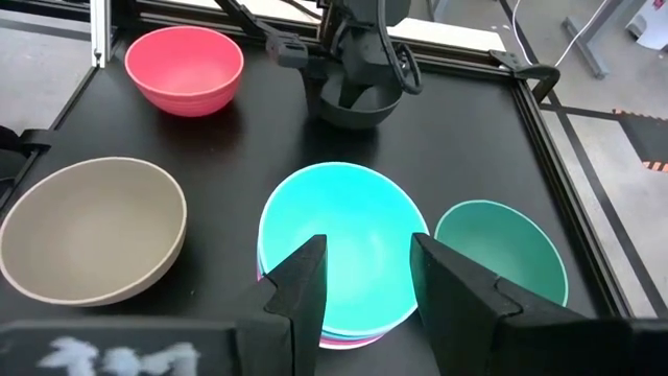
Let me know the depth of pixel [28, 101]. 57.5 inches.
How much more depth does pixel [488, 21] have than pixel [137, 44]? 81.4 inches more distance.
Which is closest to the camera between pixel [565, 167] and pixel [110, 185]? It looks like pixel [110, 185] is nearer.
